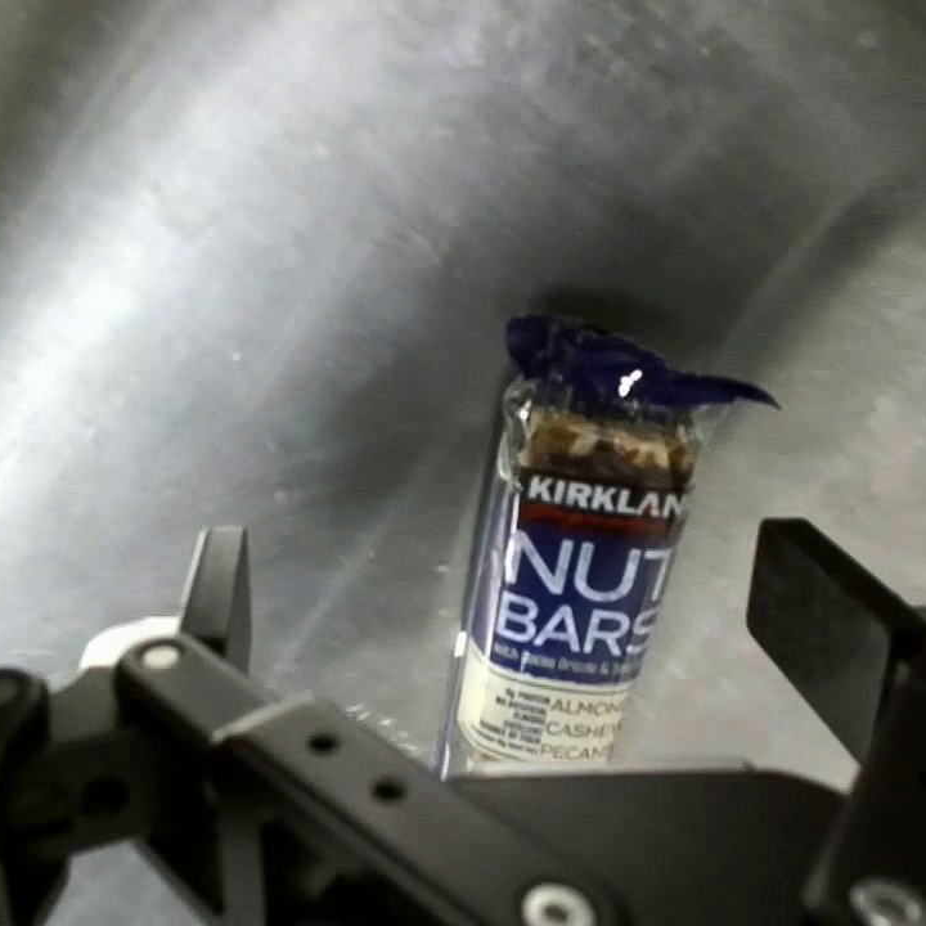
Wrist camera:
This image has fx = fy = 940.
Is the blue label narrow enough to fit between fingers with a 0.05 m opening? Write 1 for yes and 0 for no. 1
Measured from the Kirkland nut bar, is the blue label up or down in the camera frame? down
